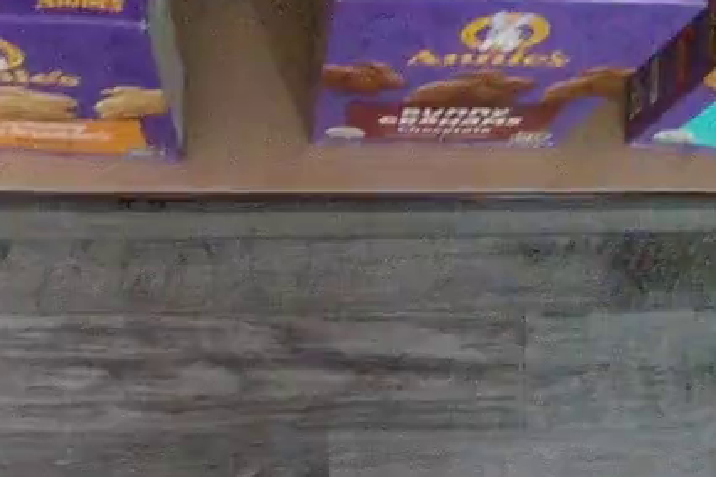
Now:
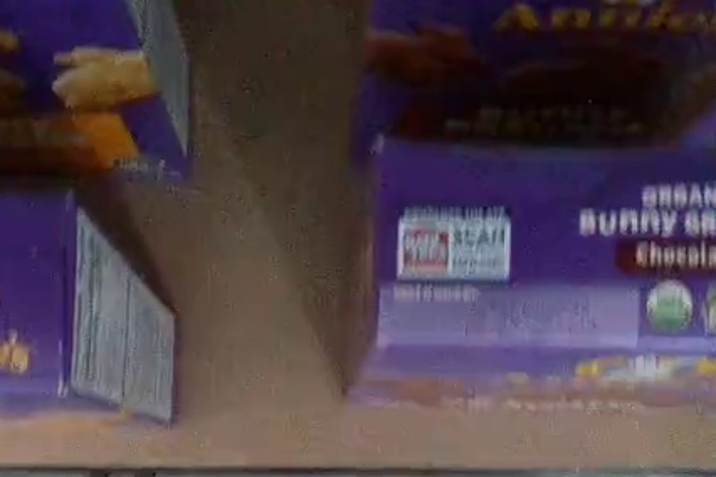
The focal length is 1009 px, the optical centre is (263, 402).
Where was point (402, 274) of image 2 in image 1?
out of view
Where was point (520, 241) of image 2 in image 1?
out of view
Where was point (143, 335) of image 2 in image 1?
[170, 55]
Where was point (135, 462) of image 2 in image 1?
[150, 189]
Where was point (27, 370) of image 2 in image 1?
[120, 19]
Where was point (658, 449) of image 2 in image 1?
[536, 176]
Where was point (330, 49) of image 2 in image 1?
out of view
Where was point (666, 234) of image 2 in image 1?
out of view
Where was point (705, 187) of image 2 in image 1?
out of view
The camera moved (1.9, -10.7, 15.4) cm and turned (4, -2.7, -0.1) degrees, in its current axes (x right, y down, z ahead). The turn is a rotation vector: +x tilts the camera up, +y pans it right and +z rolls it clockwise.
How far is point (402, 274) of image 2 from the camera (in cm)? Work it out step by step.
Same point in image 1: out of view, so can't triangulate
Estimated depth ≈ 22.6 cm
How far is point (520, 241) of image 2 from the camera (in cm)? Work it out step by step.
Same point in image 1: out of view, so can't triangulate
Estimated depth ≈ 22.4 cm
